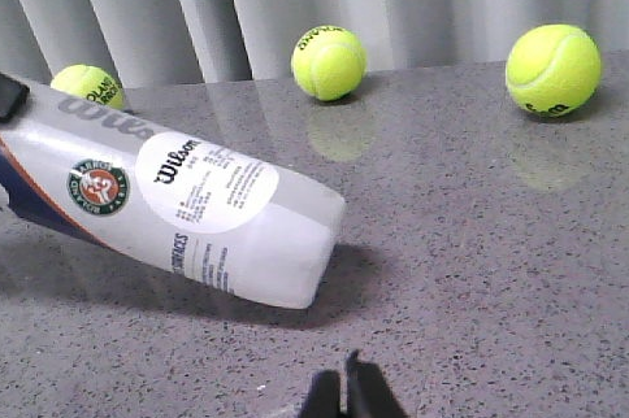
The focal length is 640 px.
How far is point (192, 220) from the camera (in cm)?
31.1
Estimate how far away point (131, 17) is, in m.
0.719
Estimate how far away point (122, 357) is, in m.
0.351
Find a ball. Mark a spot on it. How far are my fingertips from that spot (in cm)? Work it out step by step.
Where the fingertips would meet: at (352, 416), depth: about 11.7 cm
Ball: at (552, 66), depth: about 45.9 cm
Forward = object depth - fingertip depth = 45.9 - 11.7 = 34.2 cm
Right of the fingertips: about 15.1 cm
Down from the fingertips: about -15.6 cm
Straight-line distance = sqrt(forward^2 + right^2 + down^2) = sqrt(34.2^2 + 15.1^2 + (-15.6)^2) = 40.5 cm
